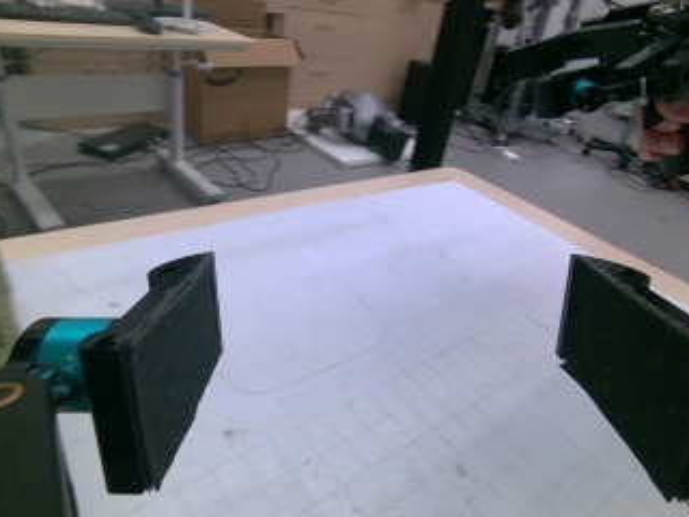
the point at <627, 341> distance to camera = 3.2 inches
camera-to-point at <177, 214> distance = 21.2 inches
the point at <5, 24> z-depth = 47.0 inches
